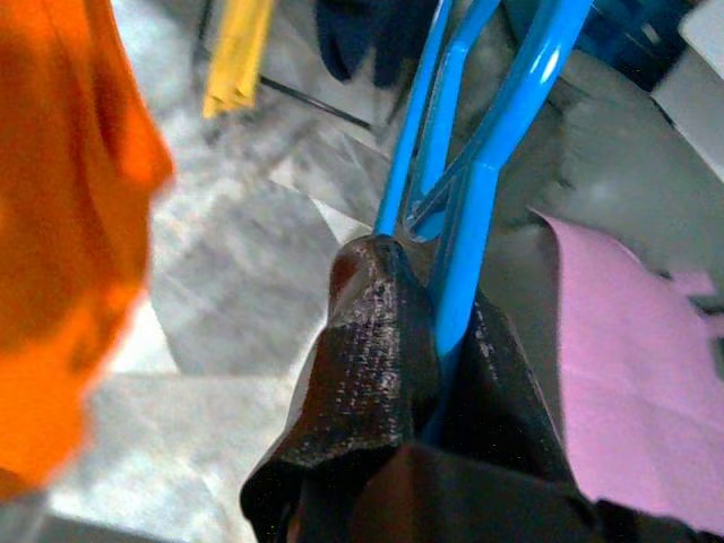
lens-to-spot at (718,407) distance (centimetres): 63.2
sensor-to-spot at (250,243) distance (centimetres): 97.6
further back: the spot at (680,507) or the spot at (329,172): spot at (329,172)
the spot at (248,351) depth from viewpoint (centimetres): 84.5
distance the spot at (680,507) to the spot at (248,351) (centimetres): 66.8
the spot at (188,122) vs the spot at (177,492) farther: spot at (188,122)
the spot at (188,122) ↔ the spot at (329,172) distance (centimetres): 36.7
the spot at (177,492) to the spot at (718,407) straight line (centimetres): 79.1
